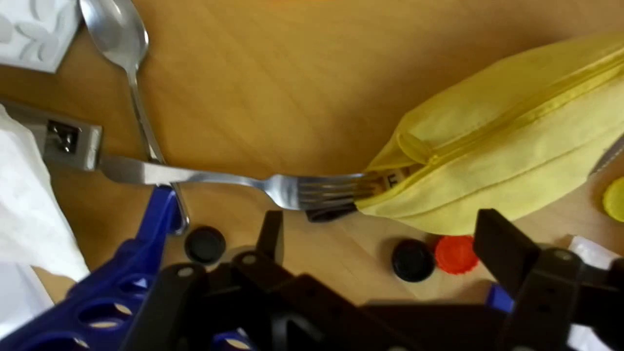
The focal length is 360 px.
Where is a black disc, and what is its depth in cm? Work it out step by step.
Position in the image: (412, 261)
Edge pixels: (391, 260), (435, 260)
Apparent size = 435 - 391 = 44 px
Real size ≈ 3.1 cm
Depth = focal length · real size / apparent size = 360 · 3.1 / 44 = 25.4 cm
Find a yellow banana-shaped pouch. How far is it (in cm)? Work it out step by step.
Position in the image: (487, 146)
Edge pixels: (468, 78), (537, 209)
Apparent size = √((537 - 468)² + (209 - 78)²) = 148 px
Real size ≈ 9.1 cm
Depth = focal length · real size / apparent size = 360 · 9.1 / 148 = 22.1 cm
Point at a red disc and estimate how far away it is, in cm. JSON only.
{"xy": [456, 254], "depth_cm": 25.6}
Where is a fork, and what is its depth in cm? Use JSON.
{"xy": [287, 191], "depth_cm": 25.4}
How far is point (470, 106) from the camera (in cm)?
21.6
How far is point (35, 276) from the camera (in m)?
0.311
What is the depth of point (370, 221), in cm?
26.8
